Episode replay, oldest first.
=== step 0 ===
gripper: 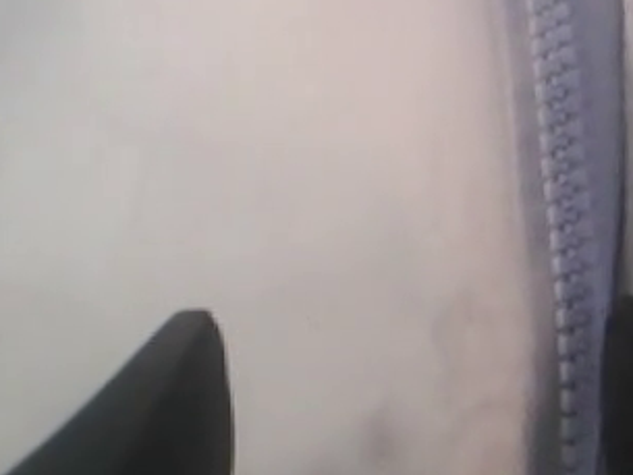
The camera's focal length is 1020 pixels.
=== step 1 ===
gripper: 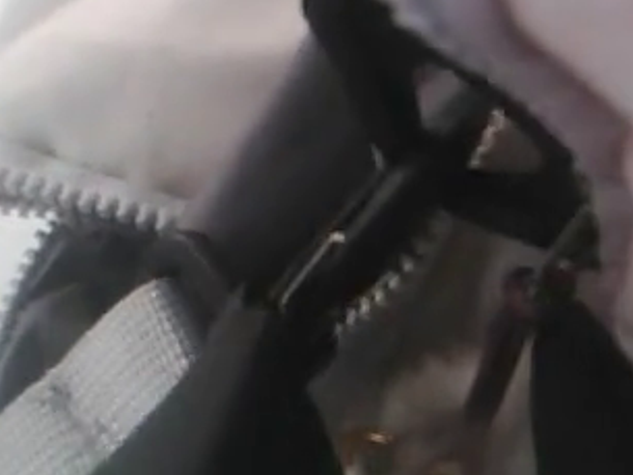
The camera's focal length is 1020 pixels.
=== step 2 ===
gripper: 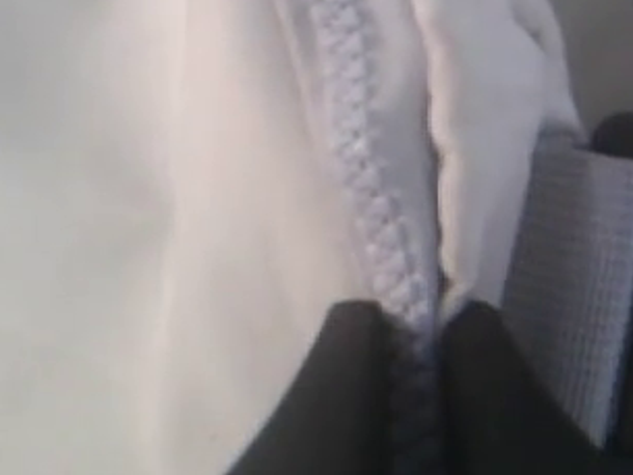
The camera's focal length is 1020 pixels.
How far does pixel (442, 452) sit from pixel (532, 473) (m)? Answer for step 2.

0.008 m

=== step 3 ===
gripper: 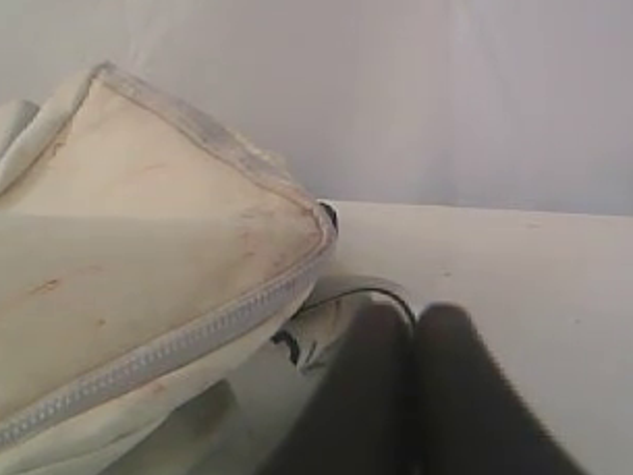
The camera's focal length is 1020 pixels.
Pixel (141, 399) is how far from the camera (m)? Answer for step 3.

0.425 m

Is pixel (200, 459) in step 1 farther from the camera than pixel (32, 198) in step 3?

no

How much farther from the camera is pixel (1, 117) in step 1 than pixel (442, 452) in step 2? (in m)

0.106 m

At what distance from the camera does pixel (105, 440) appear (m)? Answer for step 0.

0.093 m

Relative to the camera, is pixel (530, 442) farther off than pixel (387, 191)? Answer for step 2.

no

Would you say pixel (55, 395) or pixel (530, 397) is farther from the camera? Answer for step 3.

pixel (530, 397)

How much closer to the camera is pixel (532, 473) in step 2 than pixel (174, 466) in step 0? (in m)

0.020 m

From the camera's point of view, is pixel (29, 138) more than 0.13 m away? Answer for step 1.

yes

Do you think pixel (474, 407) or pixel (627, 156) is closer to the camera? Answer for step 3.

pixel (474, 407)

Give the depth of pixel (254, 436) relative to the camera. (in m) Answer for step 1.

0.099 m

